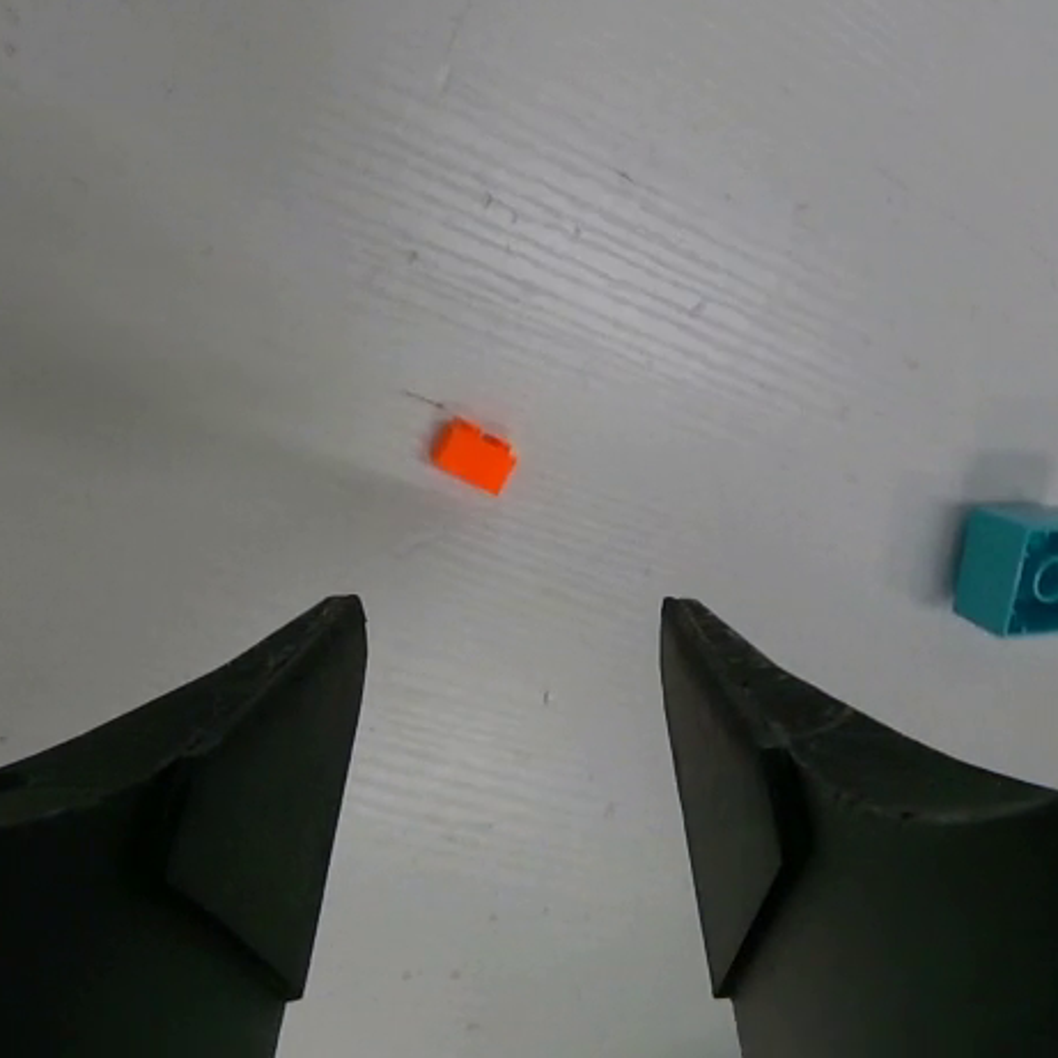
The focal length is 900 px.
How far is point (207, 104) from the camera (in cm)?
16.6
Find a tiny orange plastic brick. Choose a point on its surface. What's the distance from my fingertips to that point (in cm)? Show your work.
Where the fingertips would meet: at (505, 618), depth ~ 14.9 cm
Tiny orange plastic brick: at (471, 455), depth ~ 19.5 cm
Ahead = object depth - fingertip depth = 19.5 - 14.9 = 4.6 cm
Right of the fingertips ~ -0.9 cm
Down from the fingertips ~ -3.0 cm
Distance = sqrt(ahead**2 + right**2 + down**2) = sqrt(4.6**2 + (-0.9)**2 + (-3.0)**2) = 5.6 cm
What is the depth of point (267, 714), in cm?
10.2
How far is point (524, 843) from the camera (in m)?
0.24
